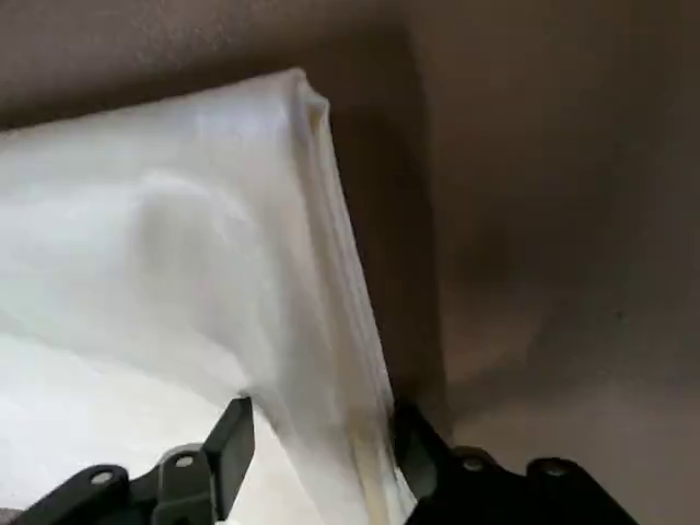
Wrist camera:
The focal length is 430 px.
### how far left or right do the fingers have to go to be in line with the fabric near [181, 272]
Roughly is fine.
Left by 4 cm

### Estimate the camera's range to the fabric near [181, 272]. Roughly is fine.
11 cm

